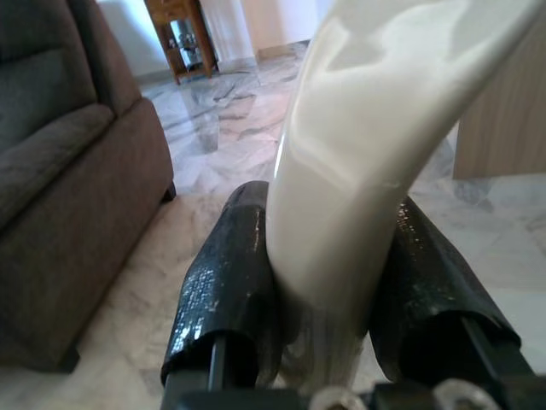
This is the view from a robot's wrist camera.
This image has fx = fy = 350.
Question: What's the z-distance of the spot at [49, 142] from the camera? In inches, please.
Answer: Depth: 36.1 inches.

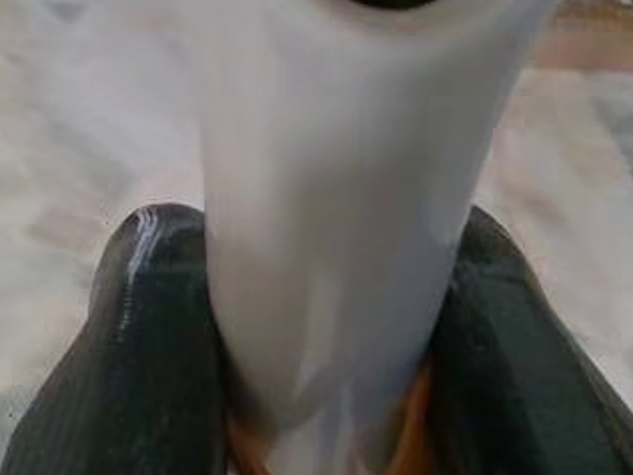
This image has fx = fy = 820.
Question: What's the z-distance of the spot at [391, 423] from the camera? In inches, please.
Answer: Depth: 3.0 inches.

